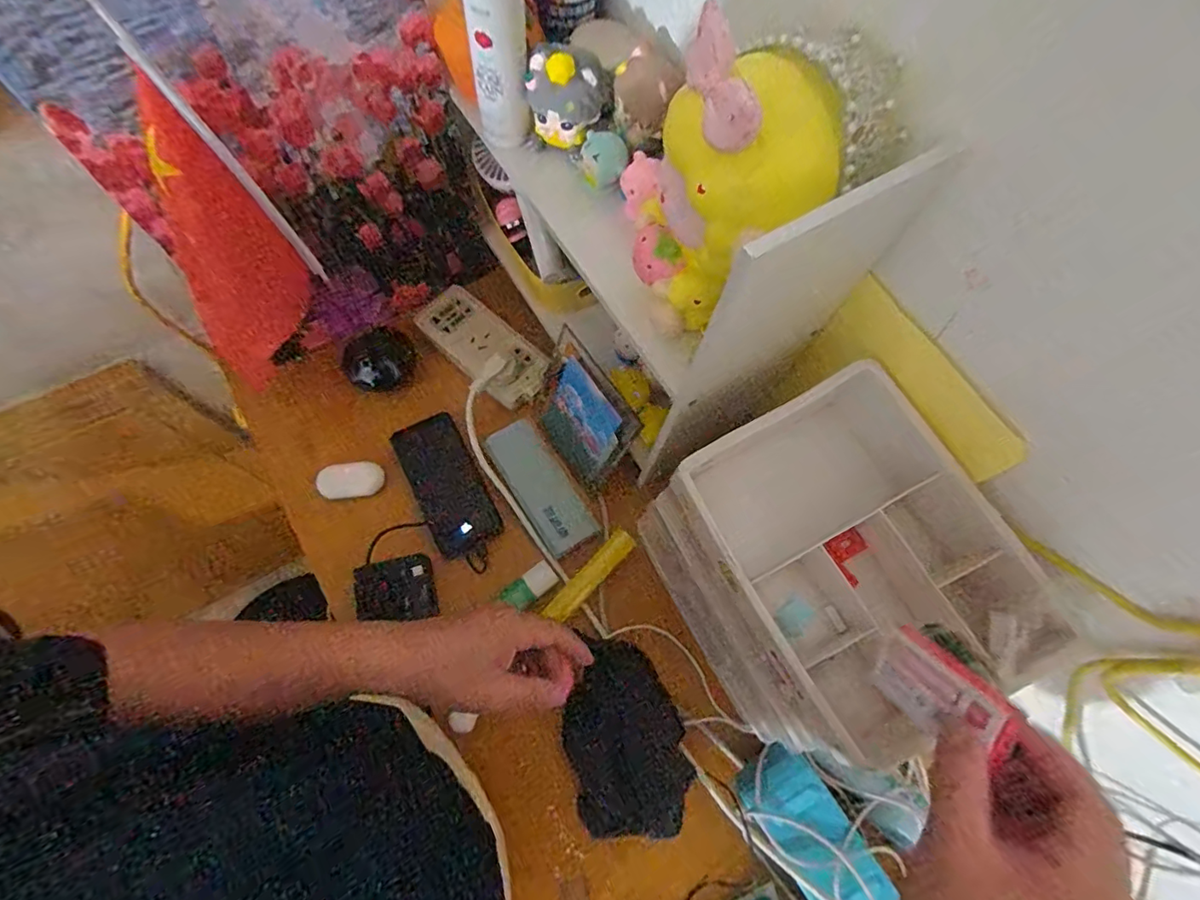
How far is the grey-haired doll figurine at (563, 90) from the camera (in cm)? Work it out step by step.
Opposite edges: (568, 45), (568, 151)
True size ≈ 9.0 cm
Apparent size = 151 - 45 = 106 px
Focal length ≈ 530 px
Distance from the camera = focal length × true size / apparent size = 530 × 9.0 / 106 = 45.0 cm
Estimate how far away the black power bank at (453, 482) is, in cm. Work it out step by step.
Opposite edges: (418, 421), (483, 571)
True size ≈ 18.3 cm
Apparent size = √((483 - 418)² + (571 - 421)²) = 163 px
Distance from the camera = focal length × true size / apparent size = 530 × 18.3 / 163 = 59.5 cm
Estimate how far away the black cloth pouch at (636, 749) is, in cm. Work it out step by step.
Opposite edges: (600, 639), (648, 839)
True size ≈ 19.8 cm
Apparent size = √((648 - 600)² + (839 - 639)²) = 206 px
Distance from the camera = focal length × true size / apparent size = 530 × 19.8 / 206 = 50.9 cm
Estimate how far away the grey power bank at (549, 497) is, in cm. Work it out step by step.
Opposite edges: (503, 428), (581, 545)
True size ≈ 15.6 cm
Apparent size = √((581 - 503)² + (545 - 428)²) = 141 px
Distance from the camera = focal length × true size / apparent size = 530 × 15.6 / 141 = 58.6 cm
